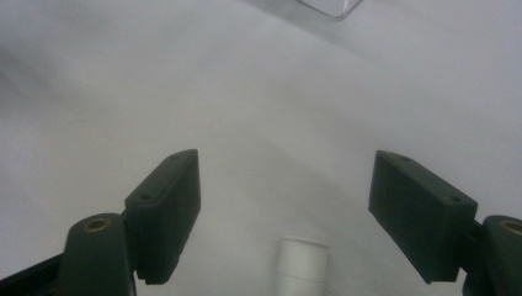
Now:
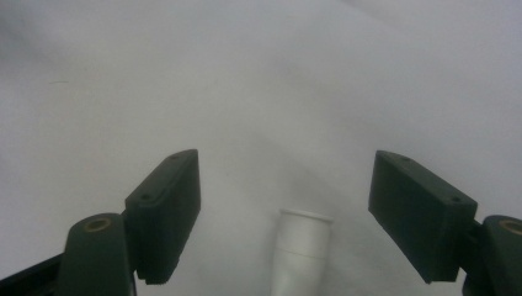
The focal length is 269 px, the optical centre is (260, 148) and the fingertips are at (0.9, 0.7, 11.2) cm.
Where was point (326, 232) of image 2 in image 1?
[324, 257]
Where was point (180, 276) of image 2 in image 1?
out of view
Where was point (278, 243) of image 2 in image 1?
[279, 268]
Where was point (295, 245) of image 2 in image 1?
[295, 270]
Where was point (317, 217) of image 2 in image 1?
[315, 243]
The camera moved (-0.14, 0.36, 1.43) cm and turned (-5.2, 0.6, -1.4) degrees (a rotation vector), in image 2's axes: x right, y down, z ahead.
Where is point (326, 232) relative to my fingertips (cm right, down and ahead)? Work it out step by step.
In image 1: (324, 257)
Lens distortion: small
Without the rotation = (324, 257) rotated by (5.2, -0.6, 1.4) degrees = (317, 231)
Shift in x = 317 - 326 = -9 px, too small to triangulate
Estimated depth ≈ 11.9 cm
Right of the camera = (x - centre x) * depth / focal length = (326 - 260) * 11.9 / 269 = 2.9 cm
Down from the camera = (y - centre y) * depth / focal length = (232 - 148) * 11.9 / 269 = 3.7 cm
From the fingertips = (right, down, depth) - fingertips = (2.9, 3.7, 11.9) - (0.9, 0.7, 11.2) = (2.0, 3.0, 0.7) cm
Between the fingers? no
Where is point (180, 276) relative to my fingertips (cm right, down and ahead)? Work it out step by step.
In image 1: out of view, so can't triangulate
Estimated depth ≈ 14.1 cm
Right of the camera = (x - centre x) * depth / focal length = (180 - 260) * 14.1 / 269 = -4.2 cm
Down from the camera = (y - centre y) * depth / focal length = (276 - 148) * 14.1 / 269 = 6.7 cm
From the fingertips = (right, down, depth) - fingertips = (-4.2, 6.7, 14.1) - (0.9, 0.7, 11.2) = (-5.1, 6.0, 2.9) cm
Between the fingers? no
